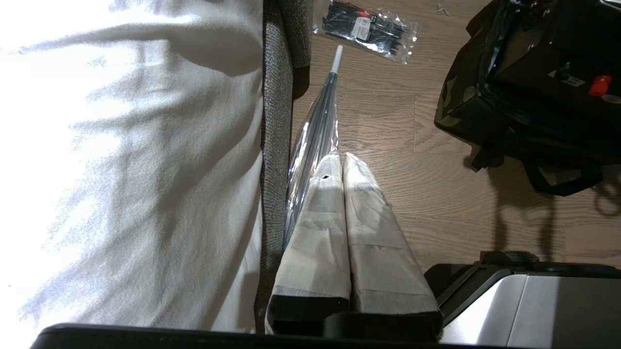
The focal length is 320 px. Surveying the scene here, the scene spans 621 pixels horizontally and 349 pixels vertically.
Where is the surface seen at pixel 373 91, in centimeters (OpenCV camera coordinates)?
(14.9, -20.0, 70.0)

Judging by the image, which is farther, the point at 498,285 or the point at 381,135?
the point at 381,135

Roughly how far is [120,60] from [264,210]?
9.84 inches

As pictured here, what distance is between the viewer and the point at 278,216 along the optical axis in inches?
17.60

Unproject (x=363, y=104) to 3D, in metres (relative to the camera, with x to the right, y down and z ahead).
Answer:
(0.126, -0.170, 0.699)

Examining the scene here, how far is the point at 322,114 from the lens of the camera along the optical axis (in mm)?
680

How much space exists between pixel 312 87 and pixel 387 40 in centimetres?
20.0

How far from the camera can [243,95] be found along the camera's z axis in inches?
10.40

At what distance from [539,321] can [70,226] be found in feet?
1.610

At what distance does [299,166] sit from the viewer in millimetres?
659

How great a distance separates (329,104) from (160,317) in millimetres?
594

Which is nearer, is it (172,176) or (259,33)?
(172,176)

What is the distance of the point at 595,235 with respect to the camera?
25.31 inches

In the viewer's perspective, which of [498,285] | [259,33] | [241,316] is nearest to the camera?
[241,316]

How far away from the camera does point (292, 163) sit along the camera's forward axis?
0.668 m

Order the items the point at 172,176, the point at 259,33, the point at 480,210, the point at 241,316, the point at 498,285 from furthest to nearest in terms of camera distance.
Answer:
1. the point at 480,210
2. the point at 498,285
3. the point at 259,33
4. the point at 241,316
5. the point at 172,176

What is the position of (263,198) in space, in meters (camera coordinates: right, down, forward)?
(-0.050, 0.021, 0.365)

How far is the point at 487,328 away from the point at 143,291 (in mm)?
410

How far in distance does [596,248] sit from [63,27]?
891 mm

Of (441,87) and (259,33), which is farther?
(441,87)

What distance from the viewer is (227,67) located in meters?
0.235

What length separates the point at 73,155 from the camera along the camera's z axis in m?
0.122

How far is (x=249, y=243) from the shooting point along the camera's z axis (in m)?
0.293
